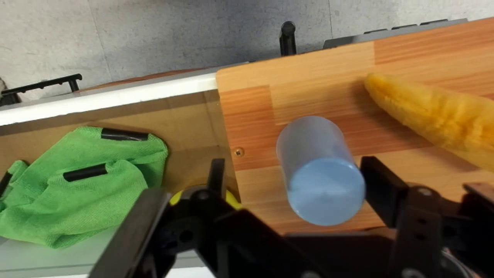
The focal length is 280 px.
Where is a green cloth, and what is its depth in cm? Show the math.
Position in the image: (57, 211)
Endpoints: (57, 142), (103, 229)
Span in pixels = sqrt((103 - 57)**2 + (229 - 142)**2) = 98 px
Real span ~ 11.5 cm
Distance = focal length * real span / span in pixels = 280 * 11.5 / 98 = 32.9 cm
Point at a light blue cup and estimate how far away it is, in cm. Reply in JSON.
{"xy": [325, 183], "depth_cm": 13.9}
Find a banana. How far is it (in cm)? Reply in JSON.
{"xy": [448, 116], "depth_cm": 15.6}
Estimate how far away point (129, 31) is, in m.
0.770
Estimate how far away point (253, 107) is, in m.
0.202
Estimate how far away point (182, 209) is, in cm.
11.5
